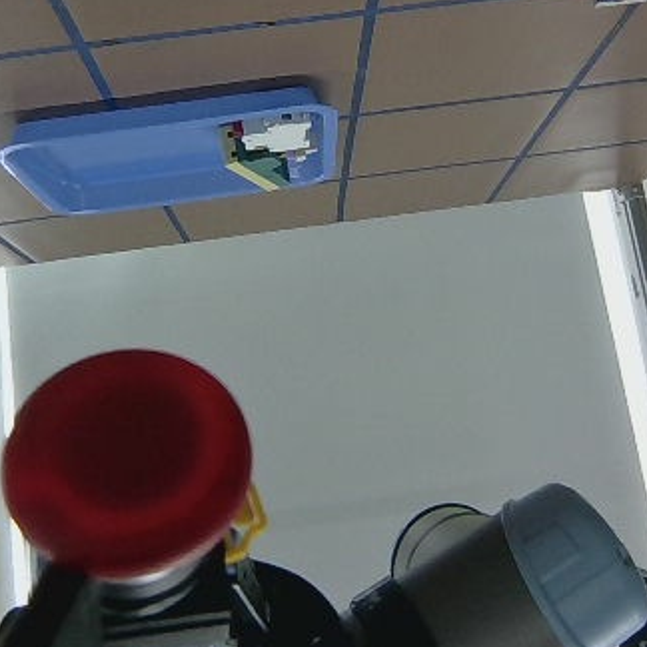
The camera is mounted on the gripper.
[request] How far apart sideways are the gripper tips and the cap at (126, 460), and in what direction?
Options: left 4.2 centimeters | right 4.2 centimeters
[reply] left 4.2 centimeters
